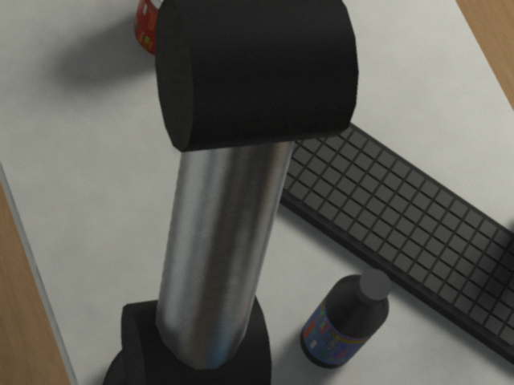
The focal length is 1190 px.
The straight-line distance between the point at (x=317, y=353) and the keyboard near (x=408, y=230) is 182 mm.
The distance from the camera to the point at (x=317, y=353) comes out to 1169 mm.
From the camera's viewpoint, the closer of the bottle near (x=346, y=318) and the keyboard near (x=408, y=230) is the bottle.
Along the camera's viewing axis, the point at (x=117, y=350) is 1152 mm out.
